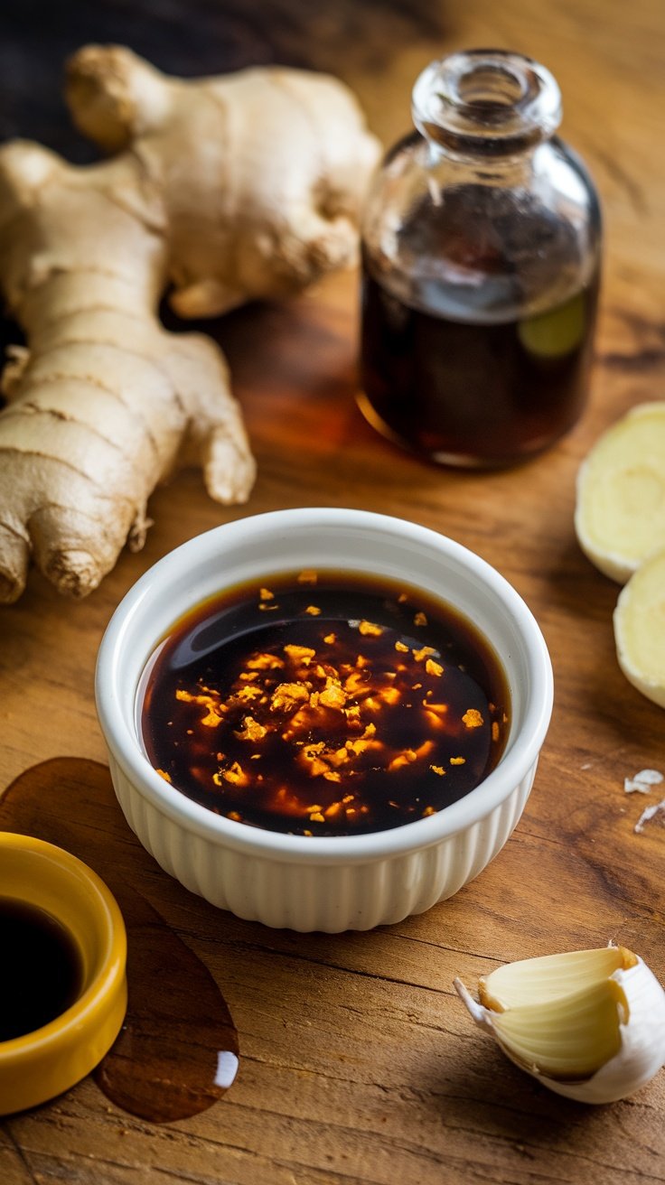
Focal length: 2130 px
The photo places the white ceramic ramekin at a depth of 401 mm.
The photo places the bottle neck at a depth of 489 mm.
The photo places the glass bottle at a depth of 508 mm.
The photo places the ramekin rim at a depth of 400 mm.
